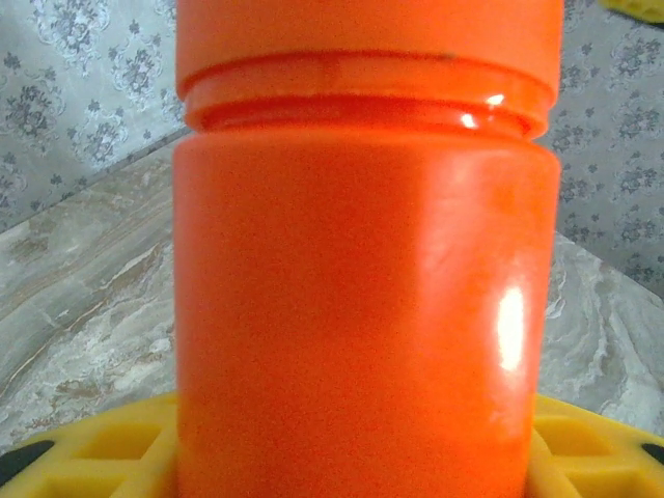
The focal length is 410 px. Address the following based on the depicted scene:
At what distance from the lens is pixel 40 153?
0.387 metres

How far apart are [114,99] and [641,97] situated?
0.645 m

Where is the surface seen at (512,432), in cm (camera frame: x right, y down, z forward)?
(2.4, 2.5, 5.6)

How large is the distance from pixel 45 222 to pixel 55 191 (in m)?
0.042

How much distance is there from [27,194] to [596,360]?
2.163 feet

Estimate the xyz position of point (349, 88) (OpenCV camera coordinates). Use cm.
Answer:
(0.1, -1.9, 4.7)

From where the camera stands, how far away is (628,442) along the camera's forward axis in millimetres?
61

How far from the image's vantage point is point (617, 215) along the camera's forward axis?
631mm

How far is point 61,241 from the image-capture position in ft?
1.303

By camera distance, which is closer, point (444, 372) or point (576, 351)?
point (444, 372)

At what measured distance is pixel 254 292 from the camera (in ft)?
0.162

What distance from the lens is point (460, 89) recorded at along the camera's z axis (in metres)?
0.048

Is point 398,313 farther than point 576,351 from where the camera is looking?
No

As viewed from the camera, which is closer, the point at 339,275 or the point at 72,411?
the point at 339,275

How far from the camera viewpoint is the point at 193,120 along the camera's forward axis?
58 millimetres

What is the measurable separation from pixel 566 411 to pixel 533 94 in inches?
2.08

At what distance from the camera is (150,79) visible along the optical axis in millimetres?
447
